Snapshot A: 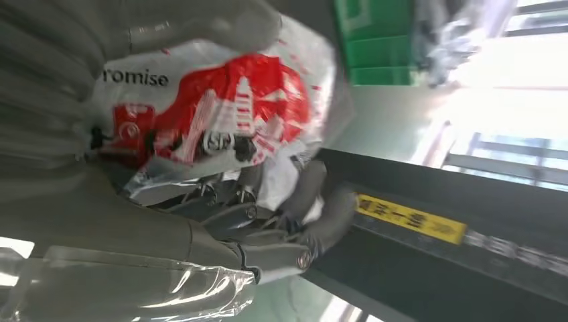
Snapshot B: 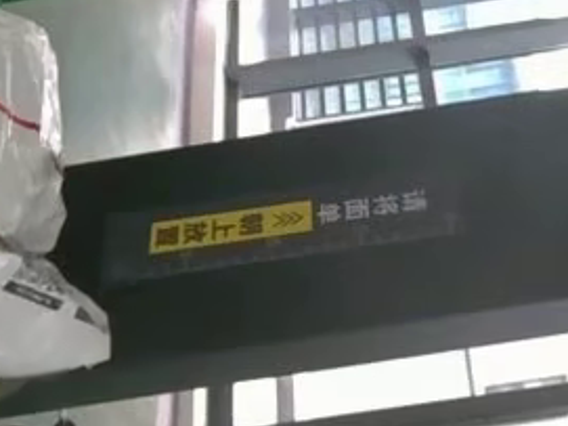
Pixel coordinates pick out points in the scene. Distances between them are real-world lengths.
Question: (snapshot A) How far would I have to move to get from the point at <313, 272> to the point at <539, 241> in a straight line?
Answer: That's roughly 16.4 cm.

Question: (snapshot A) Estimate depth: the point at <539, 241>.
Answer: I'd estimate 19.8 cm.

